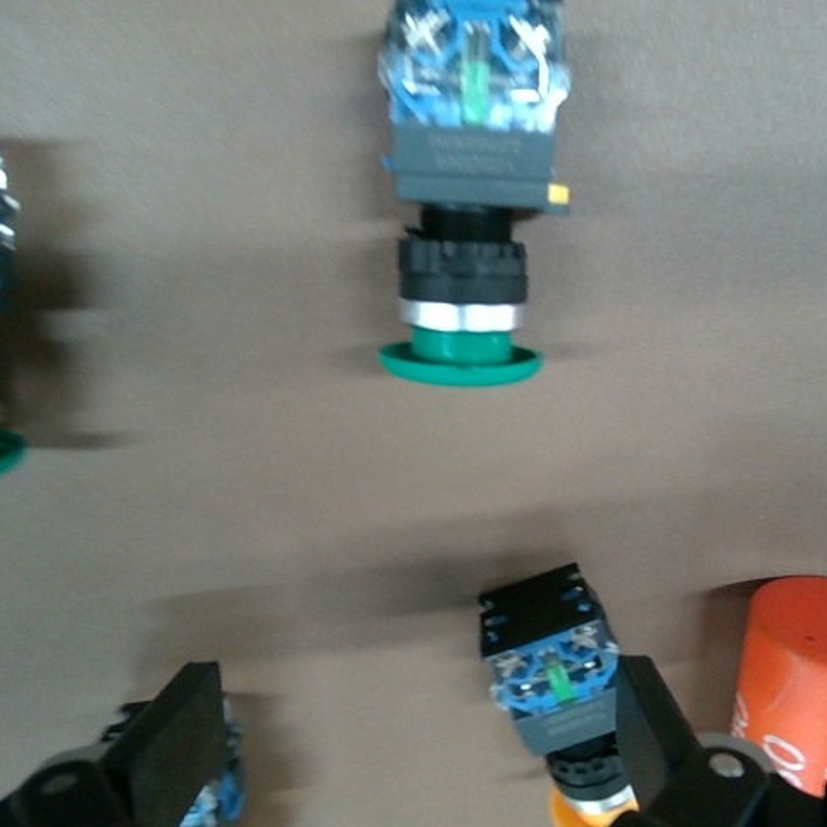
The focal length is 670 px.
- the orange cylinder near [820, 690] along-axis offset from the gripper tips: 1cm
